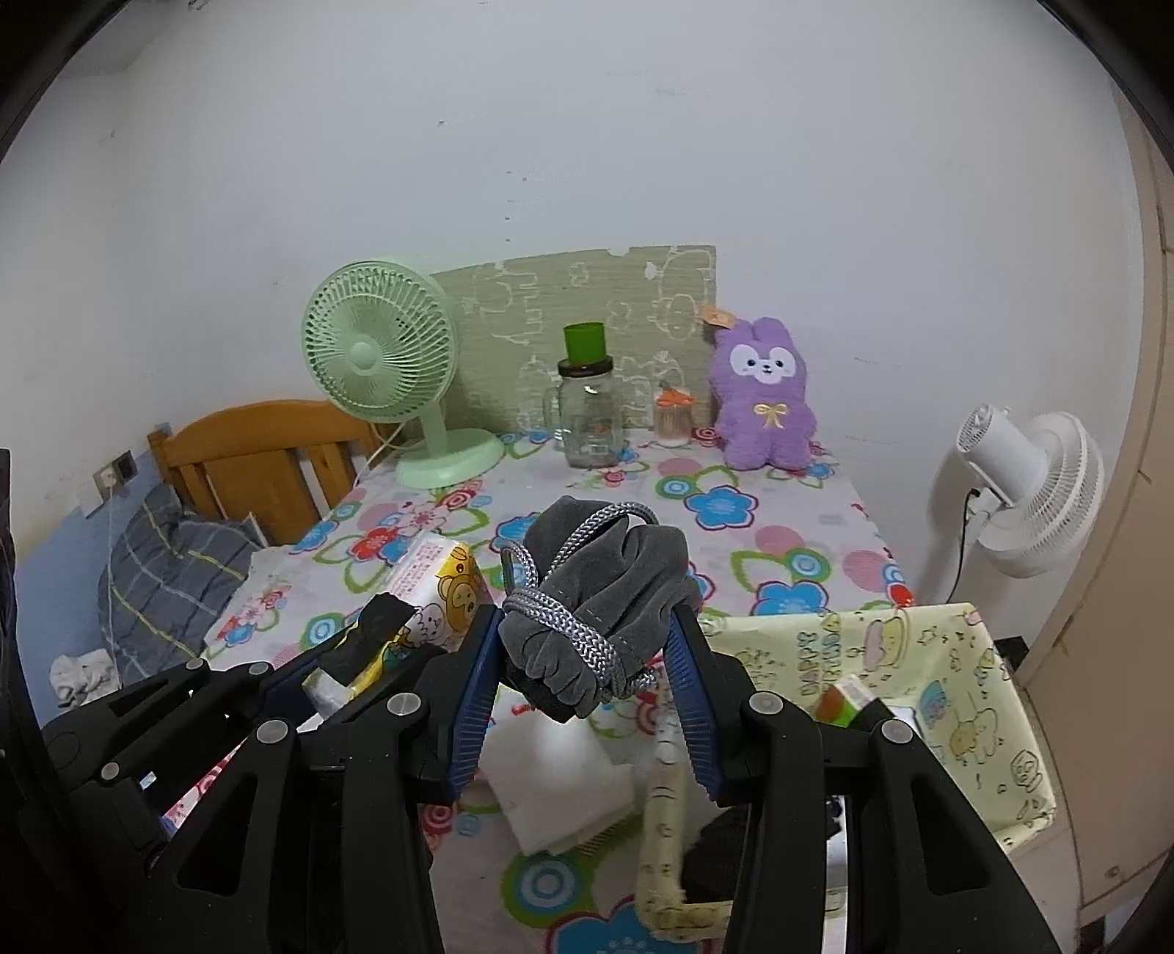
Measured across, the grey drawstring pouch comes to 1.7 inches.
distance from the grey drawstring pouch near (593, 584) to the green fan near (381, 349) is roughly 18.7 inches
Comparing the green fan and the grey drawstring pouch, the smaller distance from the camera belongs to the grey drawstring pouch.
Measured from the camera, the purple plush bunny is 21.5 inches away.
